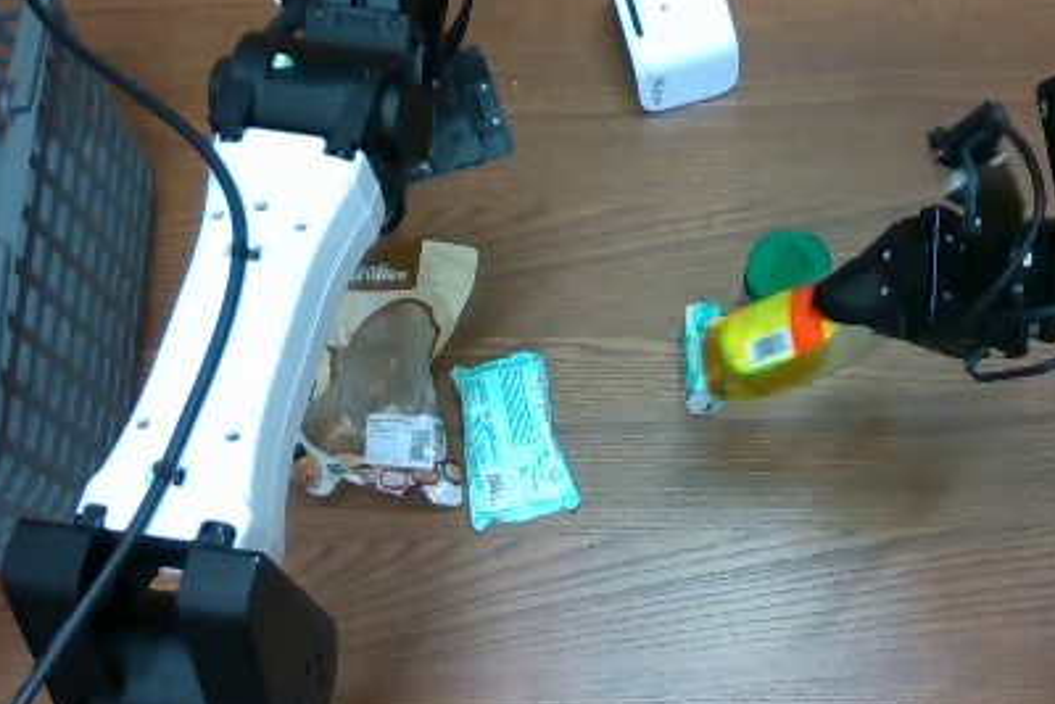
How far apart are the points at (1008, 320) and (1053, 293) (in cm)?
3.3
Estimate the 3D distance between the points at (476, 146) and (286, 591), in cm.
33.7
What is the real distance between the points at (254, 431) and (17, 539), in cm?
8.7
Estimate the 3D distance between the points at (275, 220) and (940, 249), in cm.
33.7
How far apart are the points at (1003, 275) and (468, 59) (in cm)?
34.1
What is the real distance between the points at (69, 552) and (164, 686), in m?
0.07
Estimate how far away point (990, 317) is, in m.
0.65
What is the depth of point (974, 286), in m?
0.64
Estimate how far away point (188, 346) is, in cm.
46.3
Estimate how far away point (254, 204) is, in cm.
48.9
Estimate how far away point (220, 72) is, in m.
0.53
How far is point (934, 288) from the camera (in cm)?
63.2
